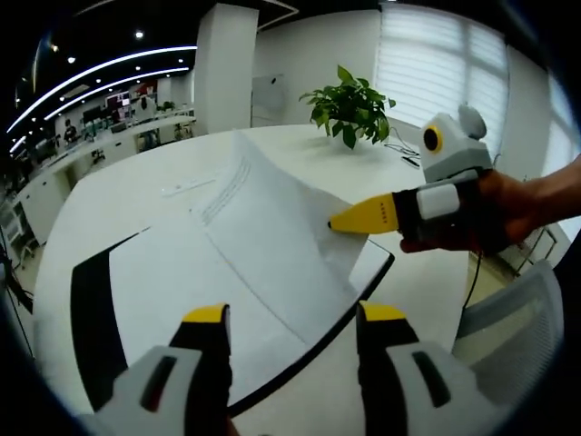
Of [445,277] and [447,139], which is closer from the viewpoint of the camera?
[447,139]

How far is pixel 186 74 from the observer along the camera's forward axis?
4851mm

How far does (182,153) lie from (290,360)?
2.486 ft

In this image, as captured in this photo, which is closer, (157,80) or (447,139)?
(447,139)

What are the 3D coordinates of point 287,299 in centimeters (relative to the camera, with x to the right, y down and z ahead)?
(-0.6, 9.0, 19.9)

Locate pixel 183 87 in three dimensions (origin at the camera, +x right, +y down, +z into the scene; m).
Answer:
(-4.179, -5.009, 5.194)

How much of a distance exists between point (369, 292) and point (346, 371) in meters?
0.110

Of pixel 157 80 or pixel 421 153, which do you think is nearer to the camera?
pixel 421 153

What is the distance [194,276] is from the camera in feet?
0.697

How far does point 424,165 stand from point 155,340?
13.82 inches

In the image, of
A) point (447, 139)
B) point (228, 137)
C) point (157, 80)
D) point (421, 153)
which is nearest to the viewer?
point (447, 139)

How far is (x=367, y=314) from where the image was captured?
8.7 cm

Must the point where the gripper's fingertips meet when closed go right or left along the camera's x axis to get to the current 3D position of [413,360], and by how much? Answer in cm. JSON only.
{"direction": "right", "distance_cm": 4.0}

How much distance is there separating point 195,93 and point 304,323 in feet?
10.626

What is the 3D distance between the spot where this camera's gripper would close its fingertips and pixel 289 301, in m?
0.088

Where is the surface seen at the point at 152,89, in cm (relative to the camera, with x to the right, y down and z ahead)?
(-504.1, -464.0, 430.2)

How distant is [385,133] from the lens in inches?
28.71

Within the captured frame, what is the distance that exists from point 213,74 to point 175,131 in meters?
2.861

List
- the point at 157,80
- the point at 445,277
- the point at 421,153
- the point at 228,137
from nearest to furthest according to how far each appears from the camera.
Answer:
the point at 421,153 < the point at 445,277 < the point at 228,137 < the point at 157,80

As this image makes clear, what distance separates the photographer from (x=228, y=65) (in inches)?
76.02

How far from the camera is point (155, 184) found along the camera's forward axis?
0.417 m

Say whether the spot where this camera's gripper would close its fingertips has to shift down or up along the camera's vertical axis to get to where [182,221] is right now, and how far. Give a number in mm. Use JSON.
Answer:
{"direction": "up", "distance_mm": 53}

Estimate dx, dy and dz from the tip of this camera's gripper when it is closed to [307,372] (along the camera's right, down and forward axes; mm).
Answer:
(11, 90, 23)

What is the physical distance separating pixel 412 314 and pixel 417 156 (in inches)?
44.33

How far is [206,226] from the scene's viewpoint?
288 millimetres

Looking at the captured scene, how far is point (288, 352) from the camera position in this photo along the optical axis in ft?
0.489

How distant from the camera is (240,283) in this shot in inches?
8.33
